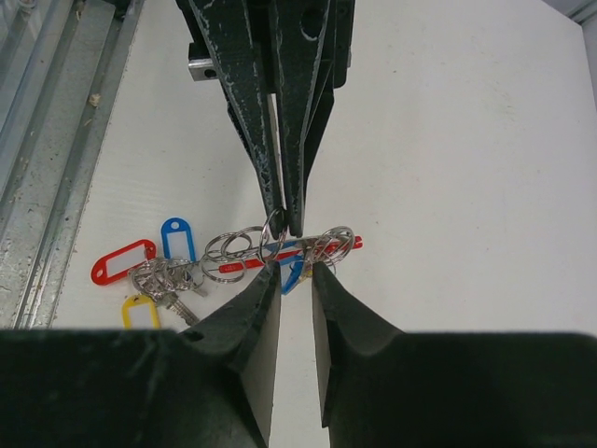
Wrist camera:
Input: Report the depth value at the blue tag @ <175, 237>. Report lengths in inches. A rough figure will do.
Output: 11 in
Input: Report the depth value at the yellow tag @ <140, 311>. Report lengths in inches. A rough figure will do.
Output: 10 in
Input: Report the depth value at the red tag @ <121, 262>. Report lengths in inches. A rough figure will do.
Output: 10 in
Input: Report the depth value at point <510, 16>. Report lengths in inches. A rough figure will do.
Output: 23 in
Input: Report the depth value at point <339, 207>. Report lengths in inches. A rough figure will do.
Output: 14 in
Input: Report the depth value at point <183, 264>. Report lengths in inches. A rough figure will do.
Output: 11 in
Input: what is distance of point <24, 189> to the camera
Report lengths in inches. A rough figure will do.
Output: 10 in
Input: Guess how far point <462, 273> is from the lens. Report lengths in inches. A rough figure will do.
Output: 16 in
